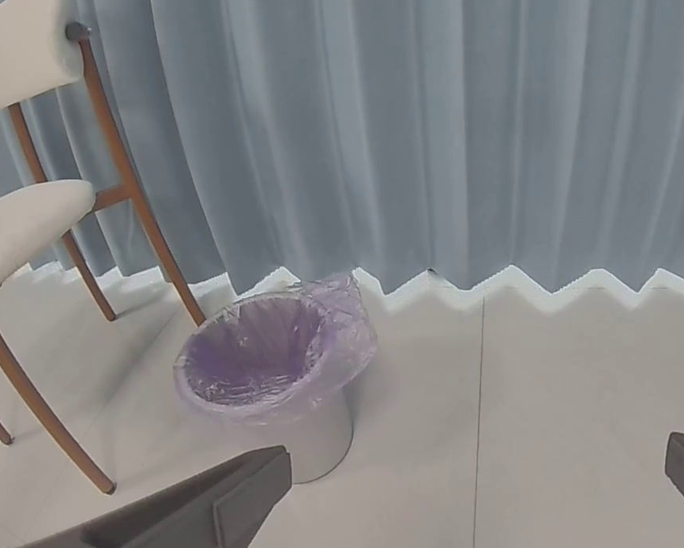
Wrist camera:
- distant one of the surface at (264, 246), the surface at (342, 113): surface at (264, 246)
- the surface at (398, 331) vs the surface at (201, 455) closest: surface at (201, 455)
- which nearer the surface at (481, 363) vs the surface at (545, 412): surface at (545, 412)
- camera-to-surface at (410, 378) distance (centimeters): 77.6
- direct distance the surface at (201, 455)–the surface at (545, 412) (centimeters): 62.3
- line length the surface at (342, 113) to the surface at (398, 331) (centimeters): 47.1
- dist the surface at (410, 378) to the surface at (264, 246) (centimeters): 51.5
